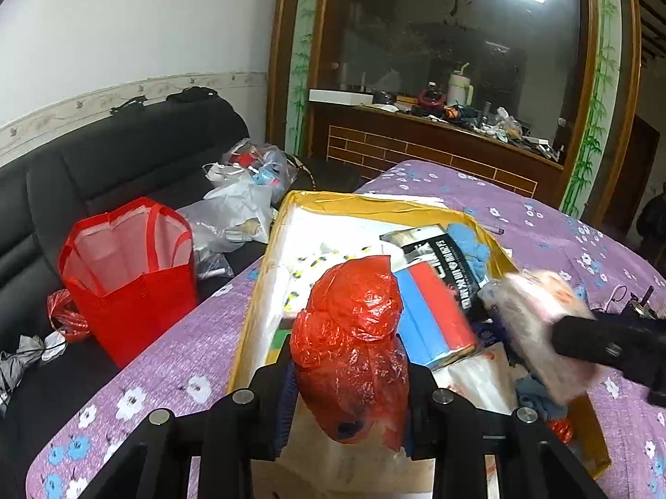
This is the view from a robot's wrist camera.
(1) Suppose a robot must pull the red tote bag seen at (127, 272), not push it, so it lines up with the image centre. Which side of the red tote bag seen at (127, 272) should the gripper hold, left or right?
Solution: right
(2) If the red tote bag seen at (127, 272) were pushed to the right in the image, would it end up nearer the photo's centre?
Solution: yes
